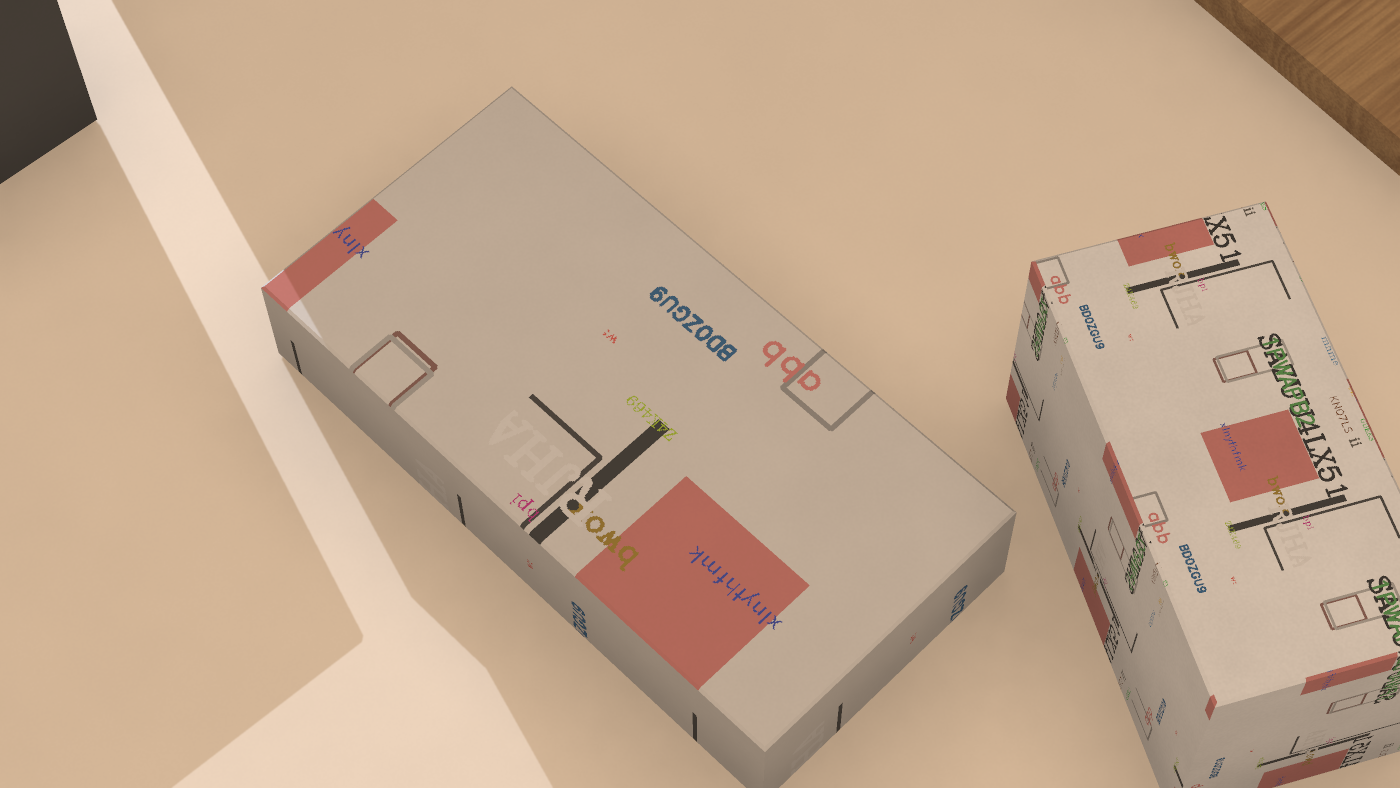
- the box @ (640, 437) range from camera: 721 mm
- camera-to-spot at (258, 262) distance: 789 mm
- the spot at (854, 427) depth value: 722 mm
